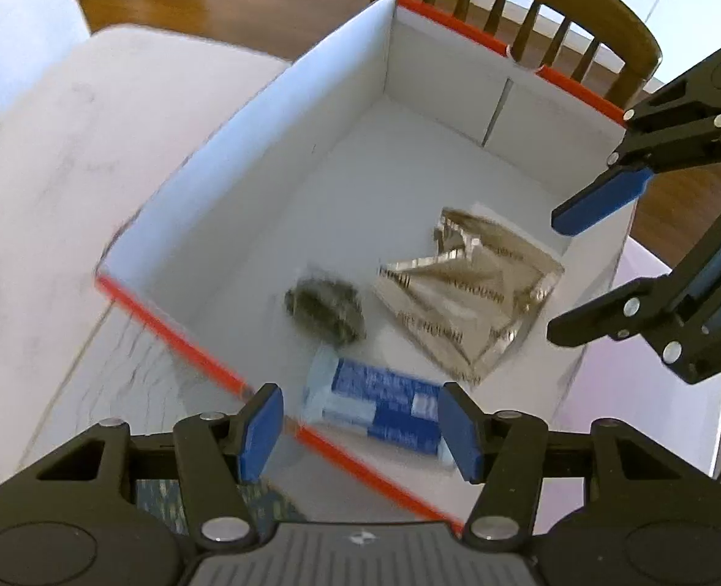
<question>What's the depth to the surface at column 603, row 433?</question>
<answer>8.6 cm</answer>
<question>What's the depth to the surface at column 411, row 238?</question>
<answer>32.1 cm</answer>
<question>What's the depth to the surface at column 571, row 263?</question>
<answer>31.8 cm</answer>
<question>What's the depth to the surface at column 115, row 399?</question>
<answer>26.4 cm</answer>
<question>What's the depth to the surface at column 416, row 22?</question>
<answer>29.1 cm</answer>
